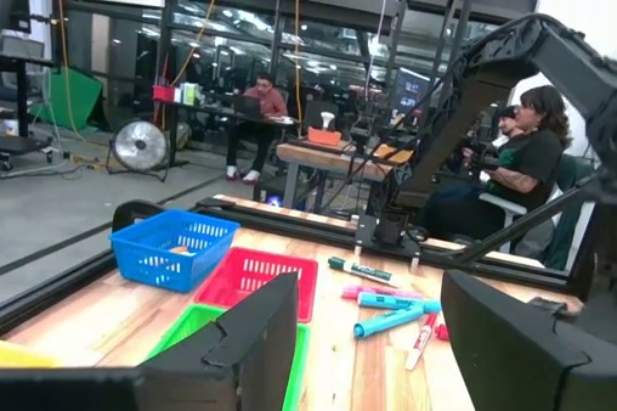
<question>Give me the width of the fan @ 139,141, please.
Options: 871 millimetres | 486 millimetres | 2801 millimetres | 1562 millimetres</question>
<answer>486 millimetres</answer>
<question>which one closer to camera, the pink marker @ 352,291 or the fan @ 139,141?
Options: the fan | the pink marker</question>
<answer>the pink marker</answer>
